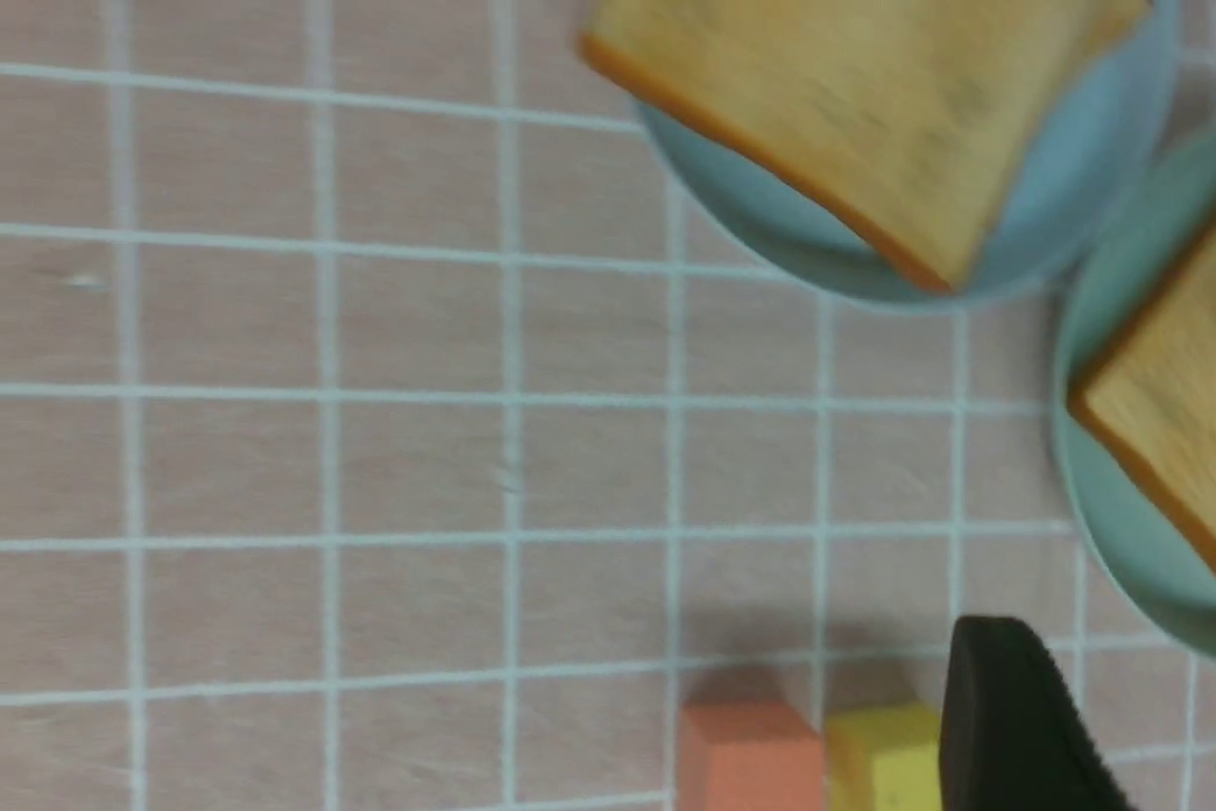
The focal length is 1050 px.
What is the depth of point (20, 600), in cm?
27.0
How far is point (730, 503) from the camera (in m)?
0.325
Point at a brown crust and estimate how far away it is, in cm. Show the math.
Location: (609, 62)
Edge pixels: (580, 41), (954, 291)
Span in the image = sqrt((954 - 580)**2 + (291 - 41)**2) = 450 px
Real span ~ 11.7 cm
Depth = focal length * real span / span in the image = 1050 * 11.7 / 450 = 27.3 cm
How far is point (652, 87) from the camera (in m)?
0.265
